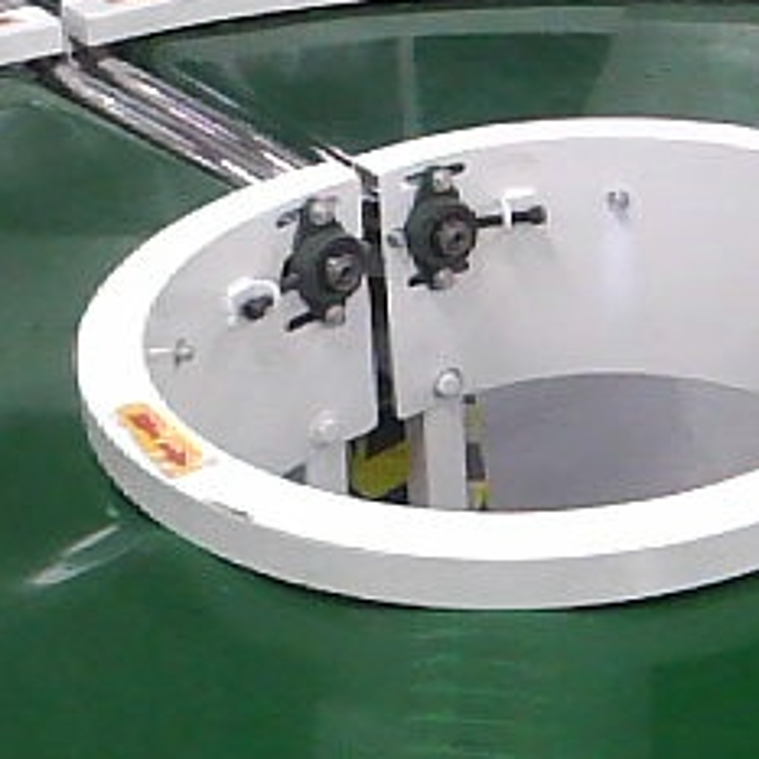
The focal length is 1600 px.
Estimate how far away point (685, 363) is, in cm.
141.0
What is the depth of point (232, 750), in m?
0.744
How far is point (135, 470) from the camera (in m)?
0.904
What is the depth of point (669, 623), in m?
0.828
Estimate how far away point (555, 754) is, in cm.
73.8
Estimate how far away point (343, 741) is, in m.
0.745
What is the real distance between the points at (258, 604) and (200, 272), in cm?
36.0
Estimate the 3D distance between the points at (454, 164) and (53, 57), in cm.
56.9
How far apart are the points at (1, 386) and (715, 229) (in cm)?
58.3
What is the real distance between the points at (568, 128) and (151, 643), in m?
0.652
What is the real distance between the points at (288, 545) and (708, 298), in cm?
61.3
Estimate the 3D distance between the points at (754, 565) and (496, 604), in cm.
13.7
